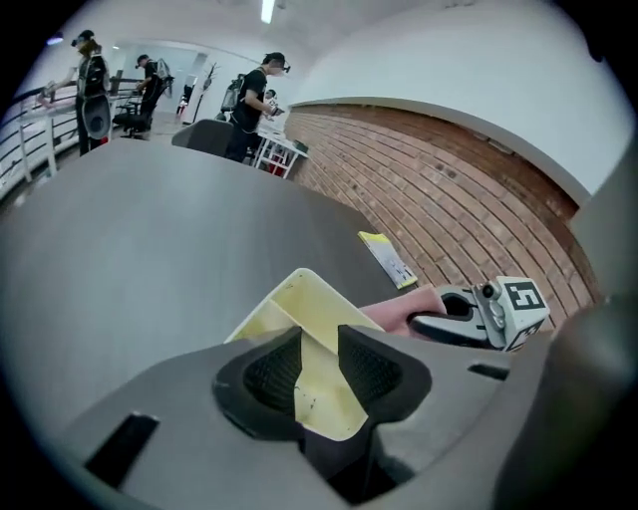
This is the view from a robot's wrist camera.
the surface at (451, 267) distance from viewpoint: 18.2 in
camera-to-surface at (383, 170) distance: 30.1 in
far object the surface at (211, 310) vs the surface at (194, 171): the surface at (194, 171)
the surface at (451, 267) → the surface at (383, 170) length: 24.6 in
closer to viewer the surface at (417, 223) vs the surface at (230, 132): the surface at (417, 223)
